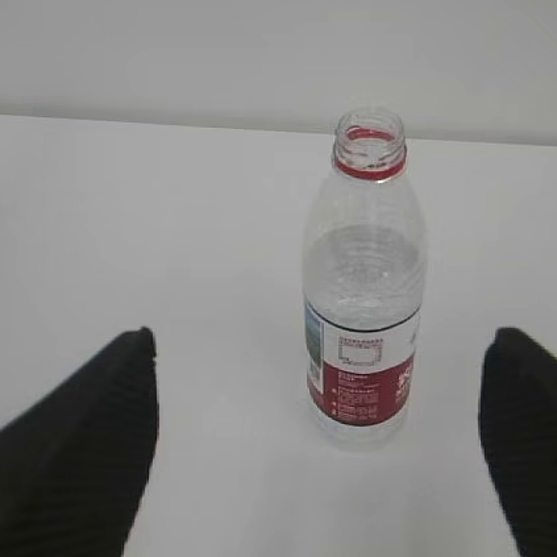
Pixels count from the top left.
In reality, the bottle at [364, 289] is 6 centimetres wide.
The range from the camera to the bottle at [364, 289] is 30 centimetres.
